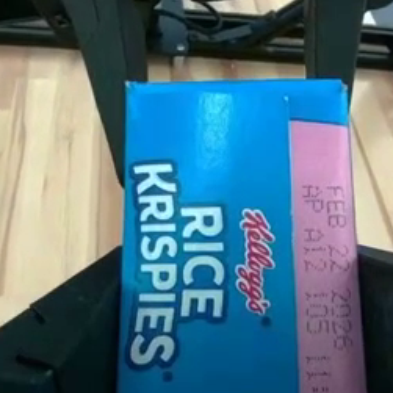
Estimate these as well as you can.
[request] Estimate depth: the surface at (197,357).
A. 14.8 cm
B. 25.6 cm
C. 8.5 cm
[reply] C. 8.5 cm
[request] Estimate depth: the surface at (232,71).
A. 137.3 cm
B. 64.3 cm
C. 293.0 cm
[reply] B. 64.3 cm
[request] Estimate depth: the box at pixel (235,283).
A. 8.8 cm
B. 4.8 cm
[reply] A. 8.8 cm
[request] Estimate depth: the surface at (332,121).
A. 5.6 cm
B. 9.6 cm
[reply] B. 9.6 cm
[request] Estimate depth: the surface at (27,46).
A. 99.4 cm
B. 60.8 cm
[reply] B. 60.8 cm
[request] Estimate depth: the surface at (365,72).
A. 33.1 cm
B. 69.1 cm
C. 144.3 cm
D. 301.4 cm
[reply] B. 69.1 cm
